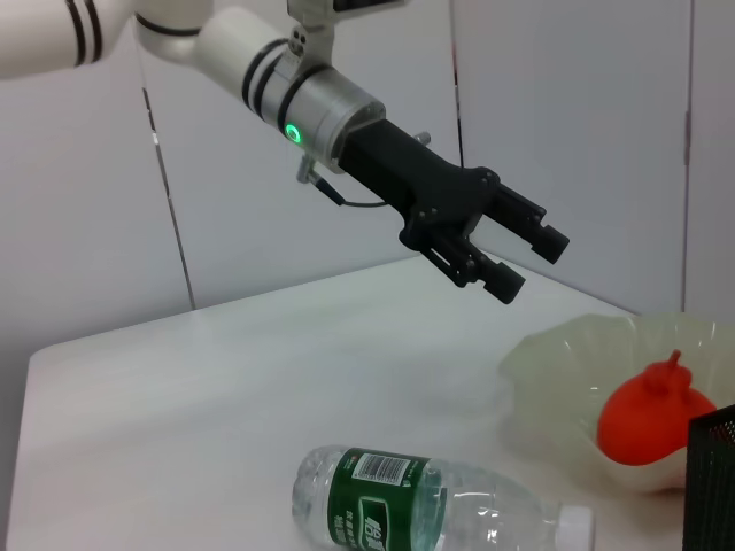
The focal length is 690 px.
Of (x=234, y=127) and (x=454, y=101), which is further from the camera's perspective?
(x=454, y=101)

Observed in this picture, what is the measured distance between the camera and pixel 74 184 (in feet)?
2.68

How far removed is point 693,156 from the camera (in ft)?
2.03

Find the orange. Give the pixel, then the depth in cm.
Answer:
[655, 414], 45.8 cm

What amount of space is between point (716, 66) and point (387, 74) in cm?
44.4

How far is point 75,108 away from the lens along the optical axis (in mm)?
794

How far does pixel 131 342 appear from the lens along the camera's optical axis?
2.692 feet

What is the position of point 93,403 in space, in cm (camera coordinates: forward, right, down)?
(68.6, -27.5, 12.4)

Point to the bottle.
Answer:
[425, 505]

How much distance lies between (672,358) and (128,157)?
2.098ft

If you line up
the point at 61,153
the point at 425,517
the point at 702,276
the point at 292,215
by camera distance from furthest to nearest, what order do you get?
1. the point at 292,215
2. the point at 61,153
3. the point at 702,276
4. the point at 425,517

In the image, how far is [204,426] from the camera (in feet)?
2.03

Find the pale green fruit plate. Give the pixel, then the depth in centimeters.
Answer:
[551, 362], 57.3 centimeters

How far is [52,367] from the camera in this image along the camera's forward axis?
776 mm

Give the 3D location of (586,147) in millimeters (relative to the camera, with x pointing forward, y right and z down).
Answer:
(744, 225, -138)

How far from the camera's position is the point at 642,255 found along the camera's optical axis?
0.70 metres

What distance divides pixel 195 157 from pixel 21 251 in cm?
22.8

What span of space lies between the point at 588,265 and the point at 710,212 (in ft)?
0.61

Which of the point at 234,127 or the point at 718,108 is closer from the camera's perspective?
the point at 718,108

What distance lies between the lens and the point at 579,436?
0.47 metres
